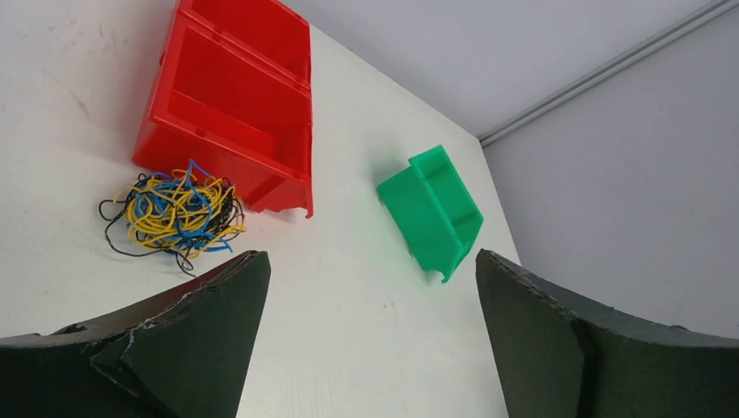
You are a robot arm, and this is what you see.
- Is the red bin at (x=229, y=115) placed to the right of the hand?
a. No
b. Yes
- a
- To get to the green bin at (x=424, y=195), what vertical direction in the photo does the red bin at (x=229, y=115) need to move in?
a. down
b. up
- a
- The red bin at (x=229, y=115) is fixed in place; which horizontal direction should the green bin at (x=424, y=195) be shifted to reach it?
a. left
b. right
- a
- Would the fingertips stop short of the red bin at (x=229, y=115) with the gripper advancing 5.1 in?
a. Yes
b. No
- a
